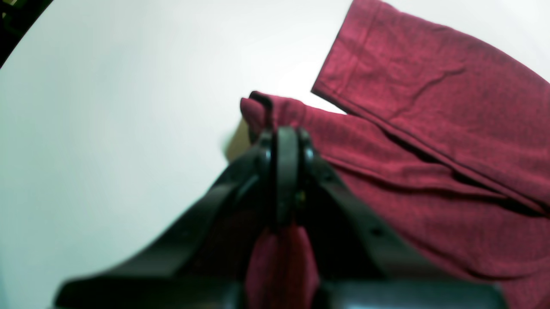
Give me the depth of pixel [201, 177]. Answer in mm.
157 mm
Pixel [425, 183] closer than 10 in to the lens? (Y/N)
Y
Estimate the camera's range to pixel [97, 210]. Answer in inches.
5.9 in
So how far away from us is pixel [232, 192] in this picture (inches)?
3.0 in
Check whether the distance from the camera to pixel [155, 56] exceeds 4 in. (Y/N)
Y
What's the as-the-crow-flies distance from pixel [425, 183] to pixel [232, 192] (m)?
0.141 m
